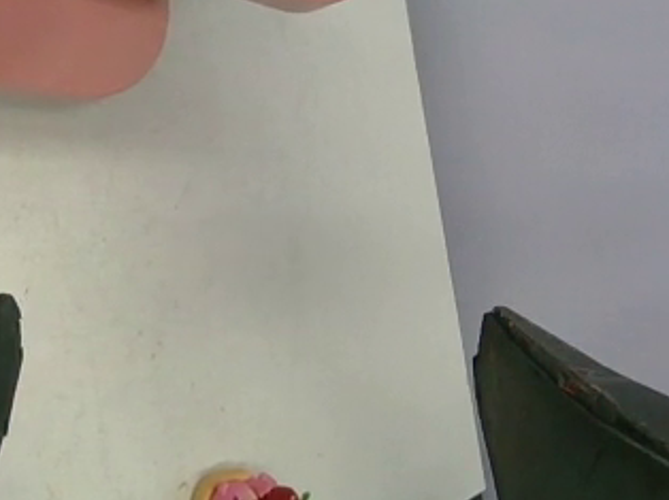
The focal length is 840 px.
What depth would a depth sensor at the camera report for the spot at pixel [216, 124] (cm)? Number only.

62.2

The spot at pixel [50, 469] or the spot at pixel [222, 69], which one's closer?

spot at pixel [50, 469]

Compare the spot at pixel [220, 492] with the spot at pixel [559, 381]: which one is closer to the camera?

spot at pixel [559, 381]

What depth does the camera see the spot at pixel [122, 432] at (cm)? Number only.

50.5

